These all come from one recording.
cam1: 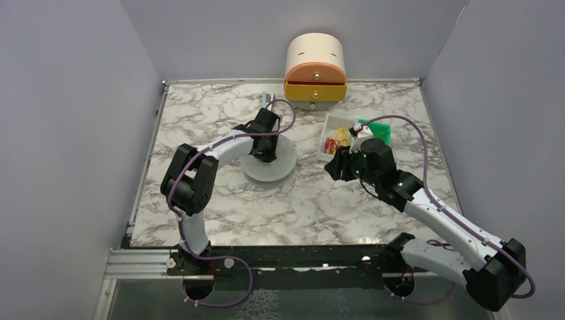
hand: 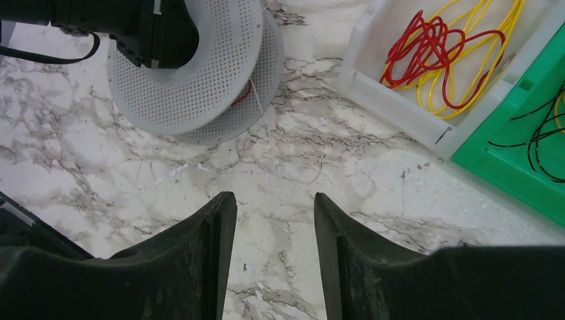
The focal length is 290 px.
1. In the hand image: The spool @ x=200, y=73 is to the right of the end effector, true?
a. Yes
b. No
b.
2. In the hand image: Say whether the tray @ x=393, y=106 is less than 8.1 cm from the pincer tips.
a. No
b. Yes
a.
